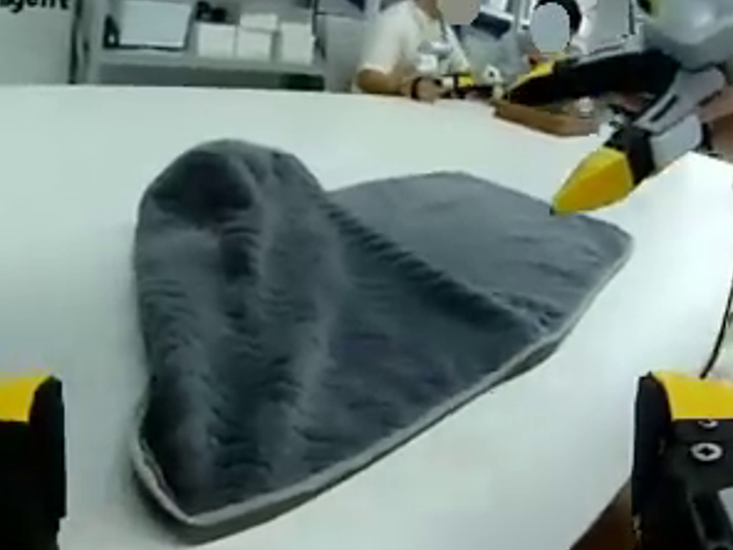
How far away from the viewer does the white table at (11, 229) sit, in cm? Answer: 39.3 cm
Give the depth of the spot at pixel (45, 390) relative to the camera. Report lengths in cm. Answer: 10.0 cm
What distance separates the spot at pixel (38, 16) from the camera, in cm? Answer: 203.7 cm
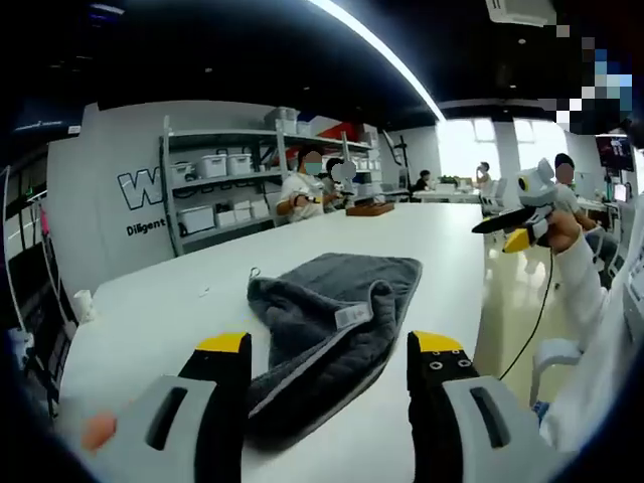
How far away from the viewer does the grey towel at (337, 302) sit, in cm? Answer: 35.8 cm
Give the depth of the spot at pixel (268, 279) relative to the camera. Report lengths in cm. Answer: 42.5 cm
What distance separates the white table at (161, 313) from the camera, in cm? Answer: 38.8 cm
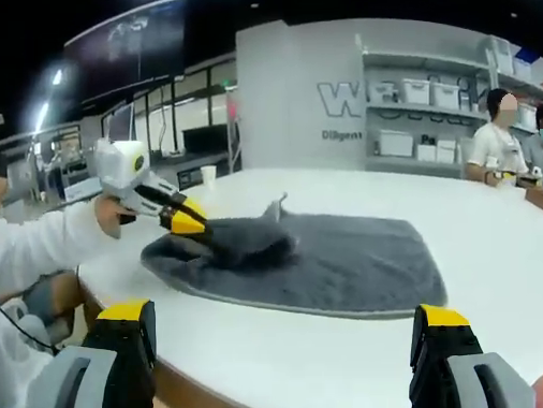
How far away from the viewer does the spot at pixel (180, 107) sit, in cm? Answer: 398.8 cm
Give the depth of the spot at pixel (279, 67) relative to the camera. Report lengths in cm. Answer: 260.3 cm
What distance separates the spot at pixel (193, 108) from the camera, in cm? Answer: 387.0 cm
